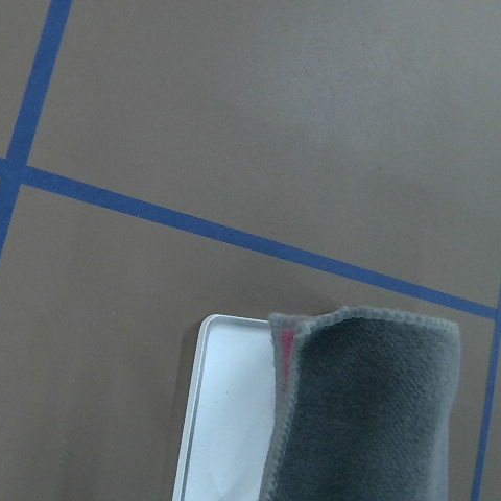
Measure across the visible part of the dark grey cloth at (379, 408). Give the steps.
Physical span ≈ 7.0 cm
Edge pixels: (277, 402), (448, 413)
Apparent span = sqrt((448 - 277)^2 + (413 - 402)^2) = 171 px
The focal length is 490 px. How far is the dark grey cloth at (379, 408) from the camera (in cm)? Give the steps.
Depth = focal length * physical span / apparent span = 490 * 7.0 / 171 = 20.1 cm
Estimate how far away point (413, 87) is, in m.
0.382
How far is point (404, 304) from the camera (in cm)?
37.4
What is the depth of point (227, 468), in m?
0.300
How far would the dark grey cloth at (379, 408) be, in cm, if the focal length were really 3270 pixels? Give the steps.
Depth = focal length * physical span / apparent span = 3270 * 7.0 / 171 = 133.9 cm
